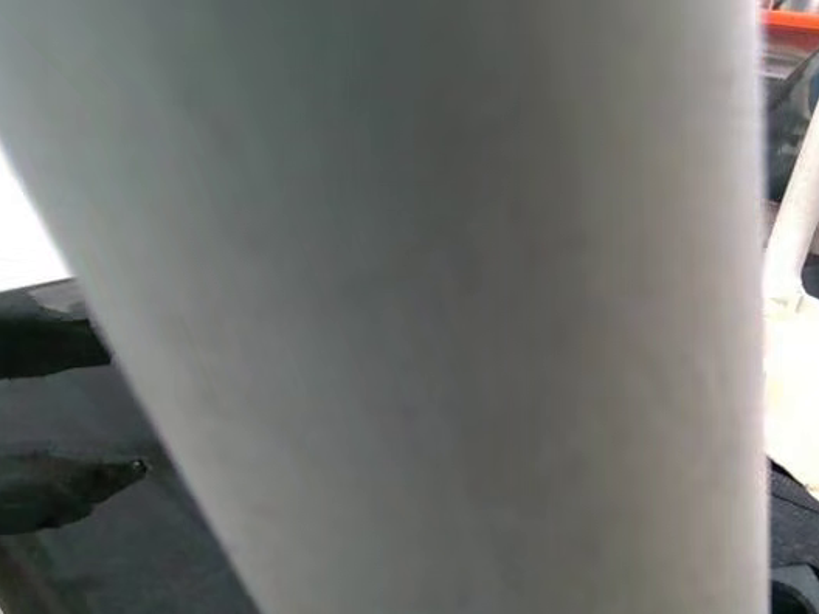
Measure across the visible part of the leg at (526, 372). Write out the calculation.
Physical span ≈ 5.8 cm
Edges: (123, 372), (762, 372)
Span in pixels = 762 − 123 = 639 px
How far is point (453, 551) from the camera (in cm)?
5.5
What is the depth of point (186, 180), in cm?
4.4
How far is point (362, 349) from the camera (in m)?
0.047
